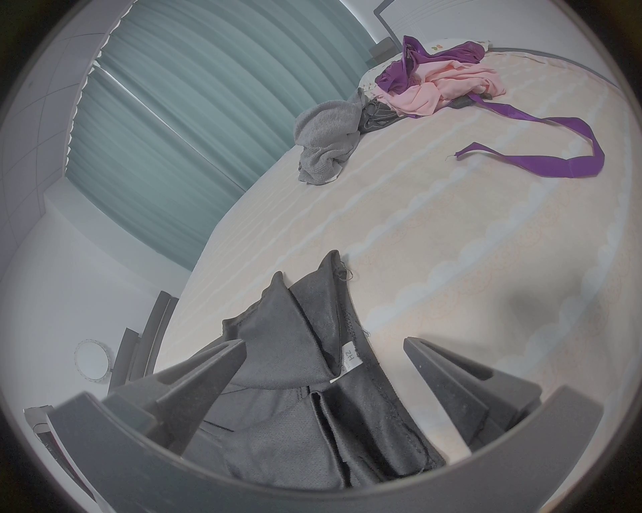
Q1. How much distance separates the camera from point (161,286)?
[a] 109.2 cm [b] 289.6 cm [c] 177.9 cm
A1. c

Q2. Could you check which is nearer to the camera, point (294,99) or point (252,387)?
[a] point (252,387) [b] point (294,99)
A2. a

Q3. What's the camera depth reading for point (262,192)?
[a] 139.0 cm [b] 70.9 cm
A3. b

Q4. Is it the case that point (363,301) lies farther from the camera than point (439,260)?
[a] Yes [b] No
A4. a

Q5. What's the depth to point (445,161)?
[a] 8.0 cm [b] 15.9 cm [c] 31.3 cm [d] 4.1 cm
A5. b

Q6. How much is the distance from point (363,301) to point (262,192)?
[a] 304.3 cm [b] 71.0 cm [c] 147.0 cm
A6. b

Q7. What's the 3D distance point (439,260) to point (161,286)?
[a] 69.8 cm [b] 555.3 cm [c] 278.2 cm [d] 139.4 cm
A7. c

